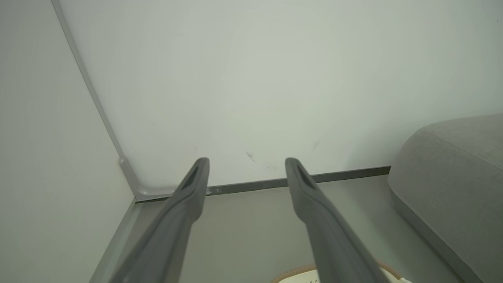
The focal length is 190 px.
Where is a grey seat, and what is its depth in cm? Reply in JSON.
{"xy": [446, 173], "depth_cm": 47.7}
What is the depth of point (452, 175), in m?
0.462
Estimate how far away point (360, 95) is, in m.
0.722
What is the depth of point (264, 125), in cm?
76.5
